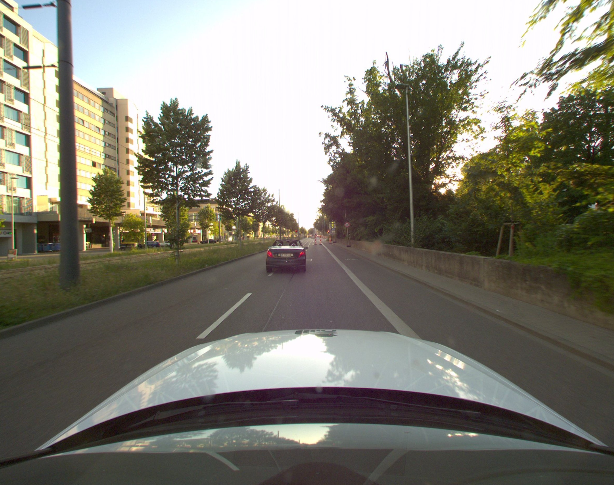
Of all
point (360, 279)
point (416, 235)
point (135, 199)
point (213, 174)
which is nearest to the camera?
point (360, 279)

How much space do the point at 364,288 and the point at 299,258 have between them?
355cm

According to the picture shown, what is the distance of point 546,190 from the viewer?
354 inches

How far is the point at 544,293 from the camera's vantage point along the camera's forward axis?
4637mm

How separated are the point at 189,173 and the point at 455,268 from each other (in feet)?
35.4

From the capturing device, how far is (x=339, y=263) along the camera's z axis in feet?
44.9

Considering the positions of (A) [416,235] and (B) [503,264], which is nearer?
(B) [503,264]

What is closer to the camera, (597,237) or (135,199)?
(597,237)

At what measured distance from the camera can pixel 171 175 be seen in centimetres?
1094

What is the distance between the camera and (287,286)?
770 cm

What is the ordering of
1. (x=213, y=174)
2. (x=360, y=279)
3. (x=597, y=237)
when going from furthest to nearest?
1. (x=213, y=174)
2. (x=360, y=279)
3. (x=597, y=237)

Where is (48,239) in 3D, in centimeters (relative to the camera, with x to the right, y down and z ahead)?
(-4282, -49, 4292)

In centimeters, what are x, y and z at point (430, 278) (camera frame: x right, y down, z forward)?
(393, 113, 801)

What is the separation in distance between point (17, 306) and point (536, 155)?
46.8 feet

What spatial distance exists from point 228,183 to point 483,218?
57.8 ft

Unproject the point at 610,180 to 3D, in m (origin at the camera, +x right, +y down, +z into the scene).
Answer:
(6.62, -1.34, 5.34)

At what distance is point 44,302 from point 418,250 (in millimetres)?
11024

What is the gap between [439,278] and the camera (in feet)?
26.1

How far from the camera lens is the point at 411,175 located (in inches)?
515

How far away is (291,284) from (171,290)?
340 centimetres

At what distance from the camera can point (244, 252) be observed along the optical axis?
1853 cm

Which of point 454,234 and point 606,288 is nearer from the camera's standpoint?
point 606,288

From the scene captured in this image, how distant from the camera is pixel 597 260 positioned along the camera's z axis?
423cm
